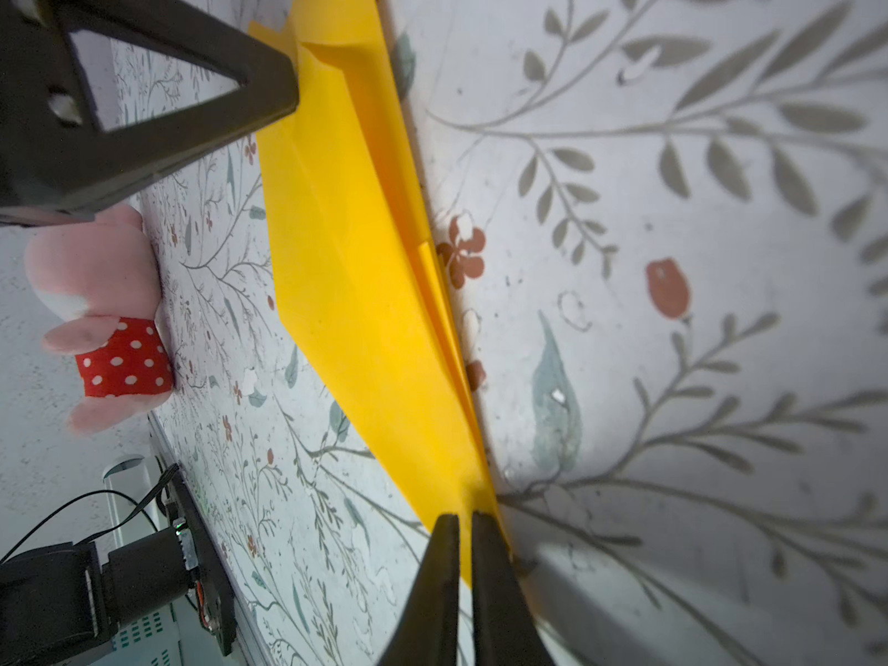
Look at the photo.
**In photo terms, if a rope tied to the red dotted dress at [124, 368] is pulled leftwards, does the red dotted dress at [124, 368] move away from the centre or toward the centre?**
away from the centre

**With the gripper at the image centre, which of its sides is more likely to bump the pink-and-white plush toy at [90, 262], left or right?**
left

